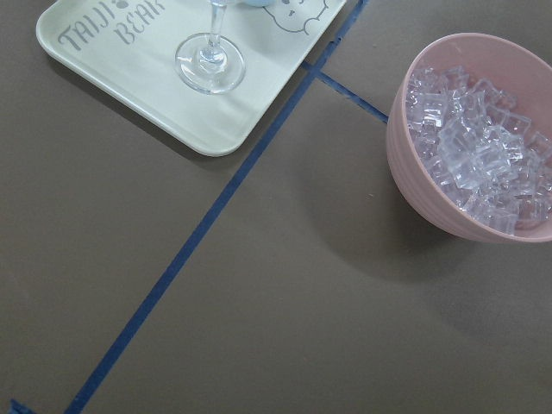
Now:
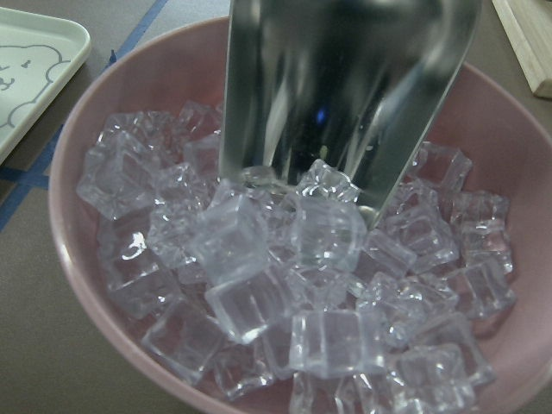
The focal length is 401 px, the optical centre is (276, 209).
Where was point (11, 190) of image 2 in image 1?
[305, 75]
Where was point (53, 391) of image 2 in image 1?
[324, 185]
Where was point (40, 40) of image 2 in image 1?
out of view
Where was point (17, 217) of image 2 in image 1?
[308, 93]
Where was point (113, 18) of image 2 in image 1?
out of view
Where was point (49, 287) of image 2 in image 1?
[323, 137]
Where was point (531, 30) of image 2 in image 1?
out of view
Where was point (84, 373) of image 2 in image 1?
[337, 182]
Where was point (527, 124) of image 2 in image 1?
out of view
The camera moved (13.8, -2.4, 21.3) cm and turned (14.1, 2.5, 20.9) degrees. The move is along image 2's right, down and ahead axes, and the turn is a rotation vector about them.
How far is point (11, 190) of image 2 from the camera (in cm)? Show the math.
In image 1: (305, 75)
Lens distortion: small
With the camera's turn undone = (305, 75) rotated by (-14.1, -2.5, -20.9) degrees = (257, 178)
Shift in x = 257 - 11 = 246 px
Pixels from centre = 257 - 276 = -19 px
Depth = (focal length × move right - pixels from centre × move ahead) / shift = (401 × 13.8 - (-19) × 21.3) / 246 = (5533.8 - (-404.7)) / 246 = 5938.5 / 246 = 24.1 cm
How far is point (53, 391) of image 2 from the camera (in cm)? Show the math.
In image 1: (324, 185)
Lens distortion: small
With the camera's turn undone = (324, 185) rotated by (-14.1, -2.5, -20.9) degrees = (313, 270)
Shift in x = 313 - 53 = 260 px
Pixels from centre = 313 - 276 = 37 px
Depth = (focal length × move right - pixels from centre × move ahead) / shift = (401 × 13.8 - 37 × 21.3) / 260 = (5533.8 - 788.1) / 260 = 4745.7 / 260 = 18.3 cm
